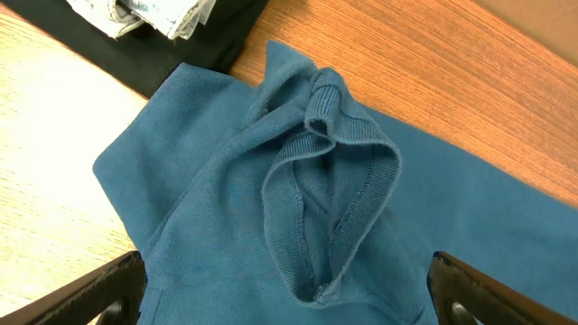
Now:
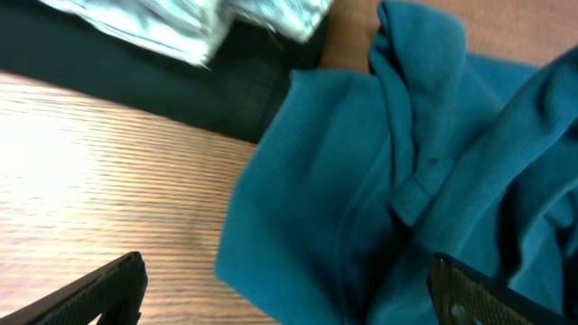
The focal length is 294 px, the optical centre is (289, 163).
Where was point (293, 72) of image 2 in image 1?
[181, 64]
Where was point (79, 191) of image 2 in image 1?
[38, 97]
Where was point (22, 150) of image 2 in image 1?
[18, 64]
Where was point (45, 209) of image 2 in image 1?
[14, 99]
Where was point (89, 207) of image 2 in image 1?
[40, 107]
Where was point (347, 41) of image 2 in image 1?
[255, 66]
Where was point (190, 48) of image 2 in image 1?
[109, 27]
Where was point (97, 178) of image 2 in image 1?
[52, 93]
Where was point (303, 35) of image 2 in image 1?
[169, 35]
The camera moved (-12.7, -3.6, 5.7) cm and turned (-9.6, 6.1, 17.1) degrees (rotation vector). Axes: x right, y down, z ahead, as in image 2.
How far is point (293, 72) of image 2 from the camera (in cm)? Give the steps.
Match in image 1: (181, 64)
Lens distortion: small
Corrected for the turn = (181, 64) rotated by (9.6, -6.1, -17.1) degrees = (100, 46)
Parallax in x = 100 - 293 = -193 px
Pixels from centre = 100 - 289 = -189 px
Depth = (focal length * move right - pixels from centre * move ahead) / parallax = (294 * (-12.7) - (-189) * 5.7) / (-193) = (-3733.8 - (-1077.3)) / (-193) = -2656.5 / (-193) = 13.8 cm
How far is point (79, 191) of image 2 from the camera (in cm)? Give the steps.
Match in image 1: (38, 97)
Lens distortion: small
Corrected for the turn = (38, 97) rotated by (9.6, -6.1, -17.1) degrees = (-49, 128)
Parallax in x = -49 - 79 = -128 px
Pixels from centre = -49 - 289 = -338 px
Depth = (focal length * move right - pixels from centre * move ahead) / parallax = (294 * (-12.7) - (-338) * 5.7) / (-128) = (-3733.8 - (-1926.6)) / (-128) = -1807.2 / (-128) = 14.1 cm
